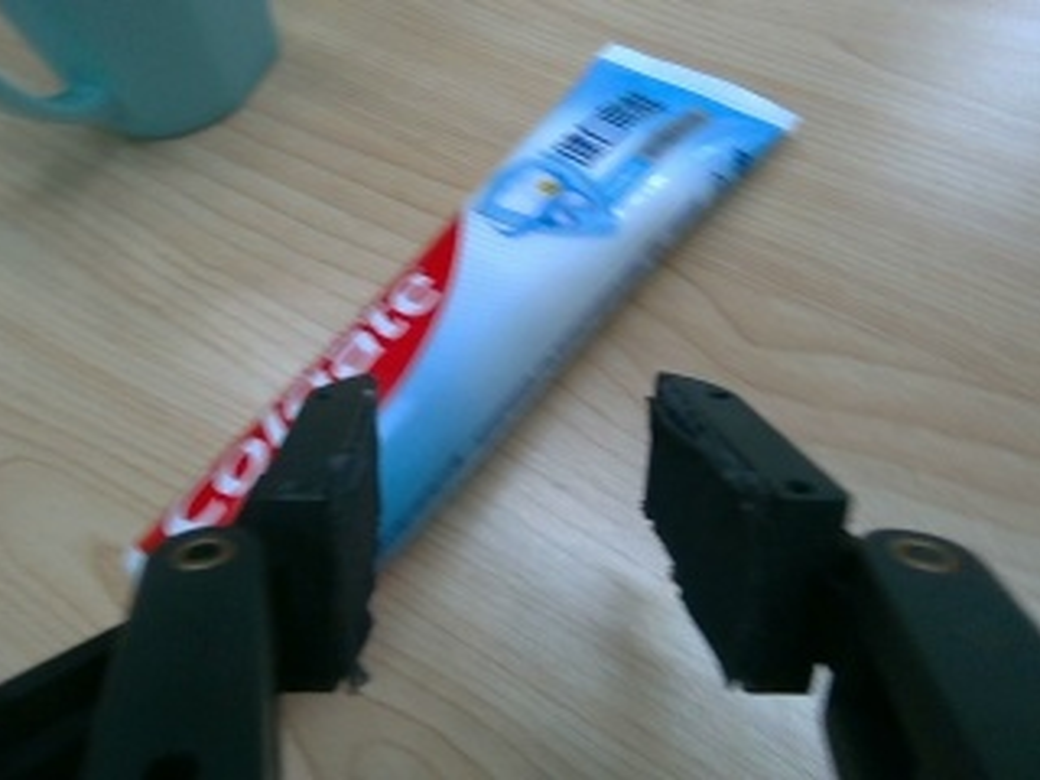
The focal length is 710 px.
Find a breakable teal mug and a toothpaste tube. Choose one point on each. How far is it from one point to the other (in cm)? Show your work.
Breakable teal mug: pixel (160, 63), depth ≈ 20.6 cm
Toothpaste tube: pixel (654, 138), depth ≈ 17.5 cm
Offset across the image ≈ 14.0 cm
Depth offset = 20.6 - 17.5 = 3.1 cm
Total distance = √(offset across the image² + depth offset²) = √(14.0² + 3.1²) = 14.3 cm
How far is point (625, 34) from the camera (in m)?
0.23
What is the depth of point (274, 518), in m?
0.07
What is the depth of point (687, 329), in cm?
17.0
